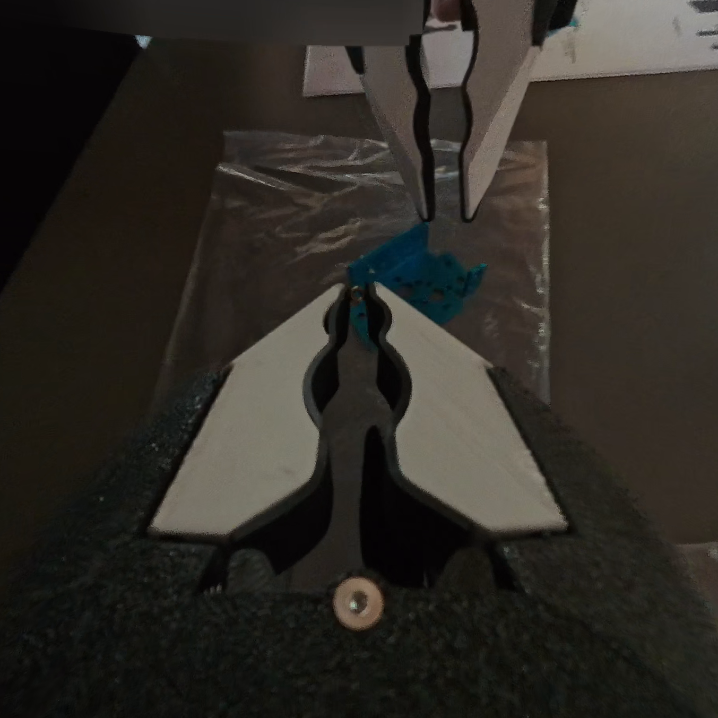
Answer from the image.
**Question:** Estimate how far from the lens the bracket at pixel 411,278 is. Measure in centimetres. Tell me briefly.
**Answer:** Seen from the camera, the bracket at pixel 411,278 lies at a depth of 19.3 centimeters.

**Question:** What's the depth of the table at pixel 682,262 in this frame in centimetres? Tell me briefly.
**Answer:** Relative to the camera, the table at pixel 682,262 sits at a depth of 19.2 centimeters.

**Question:** Okay, how far behind point 236,439 does point 551,180 sit in centimetres? Tell me briefly.
**Answer:** Measured from the camera, point 551,180 sits behind point 236,439 by 13.3 centimeters.

**Question:** Is point 232,229 less than 42 centimeters from the camera? Return a boolean.
**Answer:** true

**Question:** Can you tell how far the bag at pixel 295,207 is from the camera in centimetres? Tell me briefly.
**Answer:** The z-distance from the camera to the bag at pixel 295,207 is 22.4 centimeters.

**Question:** Point 591,313 is less than 50 centimeters from camera, true? Return a boolean.
**Answer:** true

